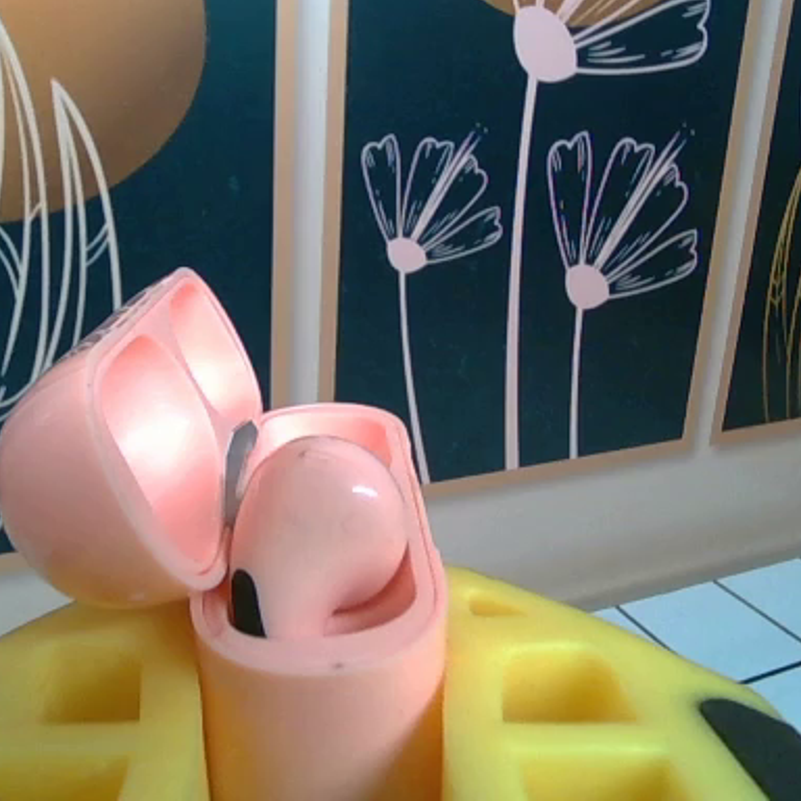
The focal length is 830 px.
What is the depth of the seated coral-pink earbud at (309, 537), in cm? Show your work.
Real size ≈ 1.4 cm
Edge pixels: (232, 537), (407, 537)
Size in pixels = 407 - 232 = 175 px
Distance = focal length · real size / size in pixels = 830 · 1.4 / 175 = 6.6 cm
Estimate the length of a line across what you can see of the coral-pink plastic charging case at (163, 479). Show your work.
Real size ≈ 2.1 cm
Edge pixels: (63, 359), (224, 551)
Size in pixels = √((224 - 63)² + (551 - 359)²) = 251 px
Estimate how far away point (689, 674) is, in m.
0.065
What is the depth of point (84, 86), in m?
0.431
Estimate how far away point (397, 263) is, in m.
0.527
